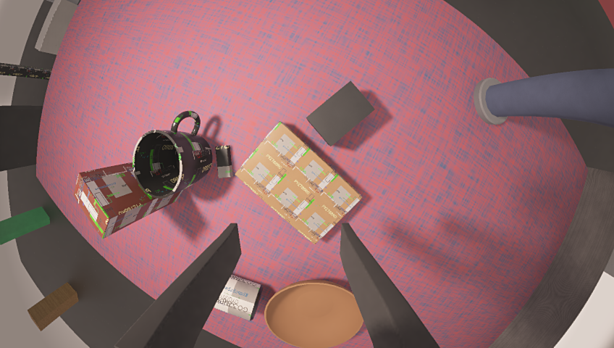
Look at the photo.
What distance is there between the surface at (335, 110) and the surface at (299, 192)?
13 centimeters
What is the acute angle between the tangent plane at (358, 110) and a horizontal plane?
0 deg
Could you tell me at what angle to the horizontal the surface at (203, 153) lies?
85 deg
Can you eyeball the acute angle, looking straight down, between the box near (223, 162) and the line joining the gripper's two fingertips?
86 deg
